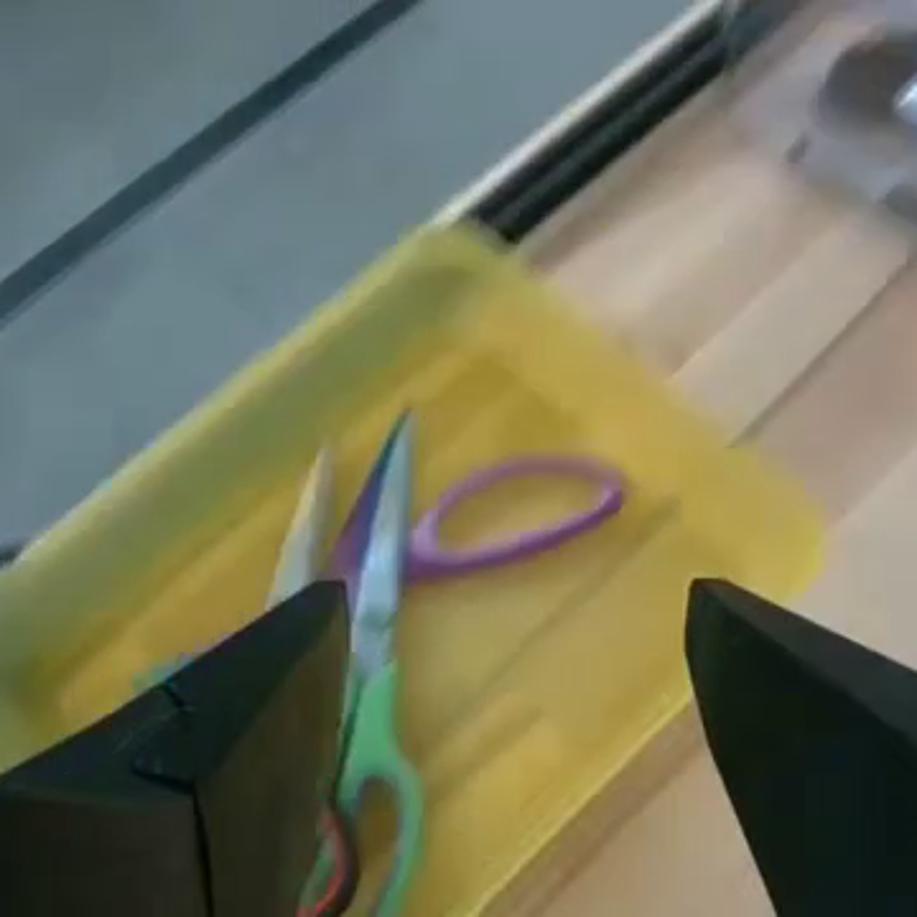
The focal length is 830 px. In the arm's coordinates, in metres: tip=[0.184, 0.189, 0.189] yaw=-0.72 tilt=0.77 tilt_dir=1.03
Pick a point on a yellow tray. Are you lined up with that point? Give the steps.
Yellow tray: pixel (694, 459)
Going straight down, the gripper lands at: (571, 743)
Offset right in the image ≈ 0.050 m
Offset up in the image ≈ 0.096 m
Image right, in the arm's axes = (cos(yaw), sin(yaw)) = (cos(-0.72), sin(-0.72)) = (0.752, -0.659)
Image up, in the arm's axes = (-sin(yaw), cos(yaw)) = (0.659, 0.752)
Move = offset right × image right + offset up × image up = 0.050 × (0.752, -0.659) + 0.096 × (0.659, 0.752) = (0.101, 0.039) m
New position = tip + move = (0.184, 0.189) + (0.101, 0.039) = (0.285, 0.228) m
Length of the move = √(0.101² + 0.039²) = 0.108 m
Lined up (within 0.02 m)? 0.108 ≥ 0.02, so no
